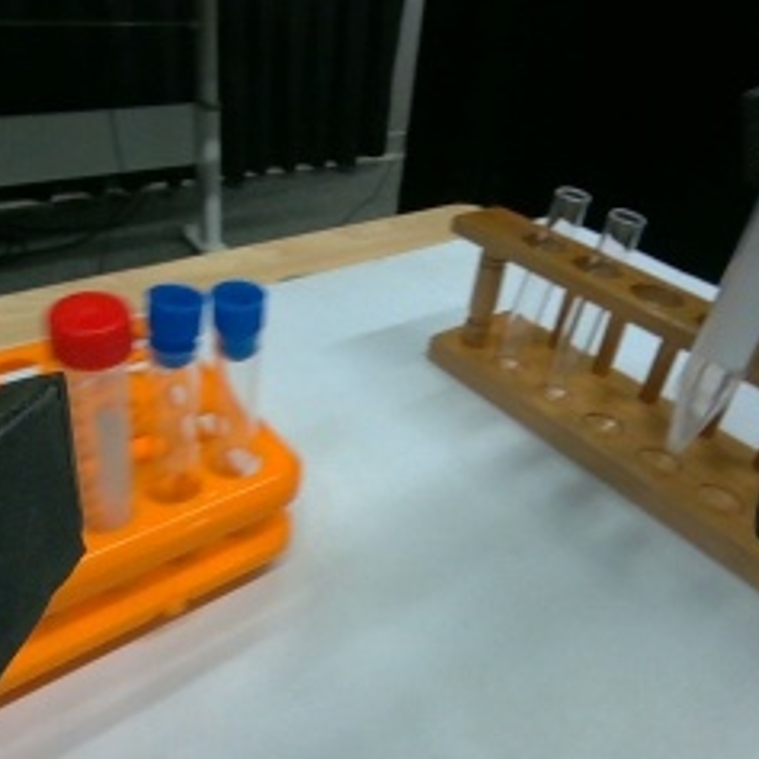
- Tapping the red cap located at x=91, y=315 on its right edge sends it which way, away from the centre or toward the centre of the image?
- Away from the centre
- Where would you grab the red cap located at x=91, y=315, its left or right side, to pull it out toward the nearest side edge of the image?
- Left
